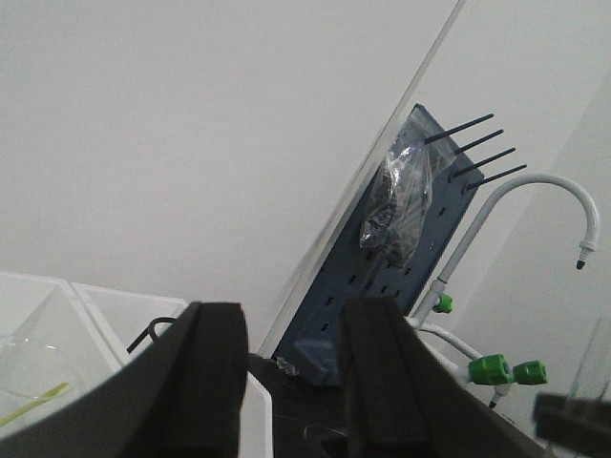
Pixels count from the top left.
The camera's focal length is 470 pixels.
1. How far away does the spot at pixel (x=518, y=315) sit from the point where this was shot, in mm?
1331 millimetres
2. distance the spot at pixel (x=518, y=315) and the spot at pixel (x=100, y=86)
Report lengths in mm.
1245 millimetres
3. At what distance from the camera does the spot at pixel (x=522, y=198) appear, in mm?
1351 millimetres
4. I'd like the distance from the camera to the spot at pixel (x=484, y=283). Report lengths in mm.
1409 millimetres
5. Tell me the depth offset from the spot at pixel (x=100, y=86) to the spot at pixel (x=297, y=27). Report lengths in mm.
134 millimetres
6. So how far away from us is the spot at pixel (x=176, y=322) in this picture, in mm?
99 millimetres
